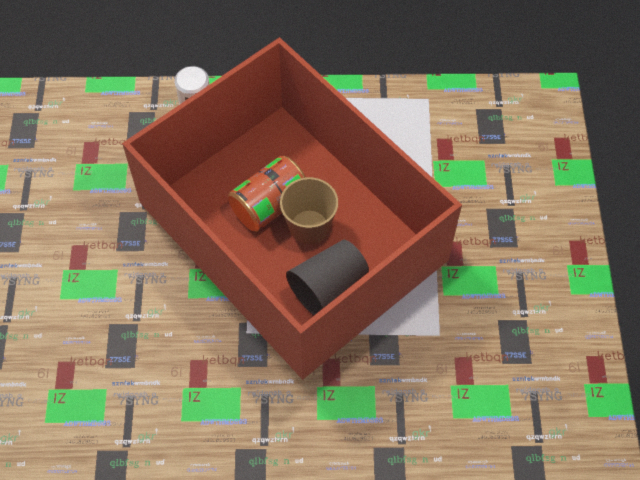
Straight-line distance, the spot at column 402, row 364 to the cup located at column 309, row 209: 0.3 m.
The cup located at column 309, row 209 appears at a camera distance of 1.6 m.
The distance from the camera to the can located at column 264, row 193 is 1.6 m.
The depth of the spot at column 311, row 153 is 1.7 m.
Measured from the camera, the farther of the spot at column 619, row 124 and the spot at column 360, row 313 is the spot at column 619, row 124.
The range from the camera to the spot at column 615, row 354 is 1.5 m.
